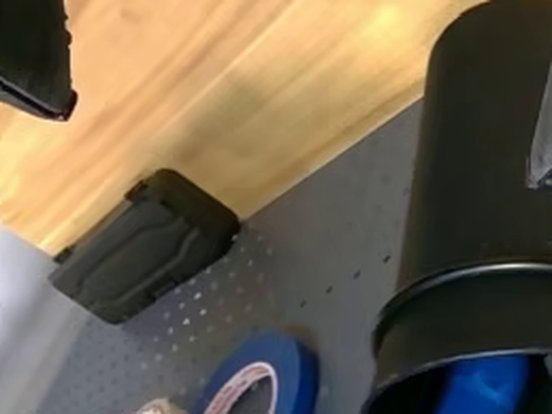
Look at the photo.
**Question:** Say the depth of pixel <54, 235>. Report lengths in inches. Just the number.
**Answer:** 30.3

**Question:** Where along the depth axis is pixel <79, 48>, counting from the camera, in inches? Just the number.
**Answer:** 23.0

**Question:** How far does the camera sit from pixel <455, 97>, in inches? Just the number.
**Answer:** 8.8

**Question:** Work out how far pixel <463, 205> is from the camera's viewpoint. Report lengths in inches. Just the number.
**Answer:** 7.7

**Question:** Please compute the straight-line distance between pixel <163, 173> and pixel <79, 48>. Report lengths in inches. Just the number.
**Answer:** 4.5

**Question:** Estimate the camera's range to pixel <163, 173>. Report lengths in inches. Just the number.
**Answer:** 25.5

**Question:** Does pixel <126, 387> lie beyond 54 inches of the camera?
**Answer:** no

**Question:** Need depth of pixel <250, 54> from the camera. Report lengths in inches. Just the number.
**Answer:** 21.6

